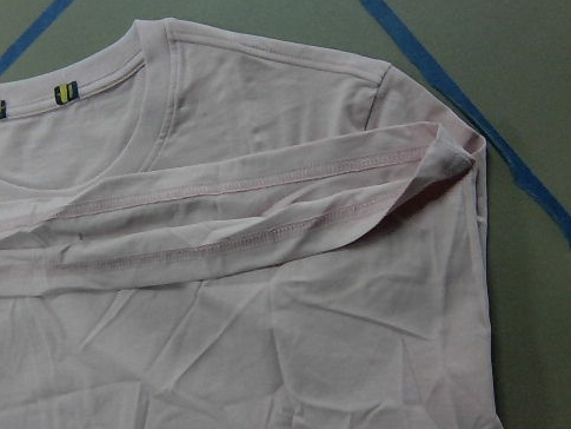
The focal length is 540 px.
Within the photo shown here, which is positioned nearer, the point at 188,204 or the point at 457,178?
the point at 457,178

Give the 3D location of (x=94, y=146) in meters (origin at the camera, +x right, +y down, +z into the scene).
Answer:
(-0.120, -0.043, 0.336)

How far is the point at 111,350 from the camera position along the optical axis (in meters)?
0.334

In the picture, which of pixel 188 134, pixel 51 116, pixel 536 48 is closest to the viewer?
pixel 536 48

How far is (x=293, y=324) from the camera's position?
0.308 metres

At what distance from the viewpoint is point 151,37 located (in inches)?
12.75

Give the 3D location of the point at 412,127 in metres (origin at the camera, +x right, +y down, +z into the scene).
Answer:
(0.067, -0.046, 0.289)

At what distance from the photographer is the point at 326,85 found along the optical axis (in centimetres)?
30.0

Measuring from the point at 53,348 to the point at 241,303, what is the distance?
13.1 cm

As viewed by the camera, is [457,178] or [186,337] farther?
[186,337]

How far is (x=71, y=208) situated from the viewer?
338 millimetres

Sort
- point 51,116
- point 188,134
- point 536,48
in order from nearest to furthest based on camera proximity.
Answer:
point 536,48 → point 188,134 → point 51,116

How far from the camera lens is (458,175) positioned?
0.936 feet

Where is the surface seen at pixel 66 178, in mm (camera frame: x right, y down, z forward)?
(-140, -23, 340)

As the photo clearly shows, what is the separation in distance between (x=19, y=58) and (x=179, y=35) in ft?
0.376

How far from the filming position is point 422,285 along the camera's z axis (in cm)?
29.2

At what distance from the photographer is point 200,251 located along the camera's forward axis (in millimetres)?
320

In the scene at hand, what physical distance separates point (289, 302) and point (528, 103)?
0.162m

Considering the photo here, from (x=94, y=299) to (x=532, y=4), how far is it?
11.65 inches

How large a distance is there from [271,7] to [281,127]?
0.226ft

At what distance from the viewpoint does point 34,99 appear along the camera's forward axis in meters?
0.344

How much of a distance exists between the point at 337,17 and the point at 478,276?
15.7 centimetres

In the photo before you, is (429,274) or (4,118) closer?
(429,274)
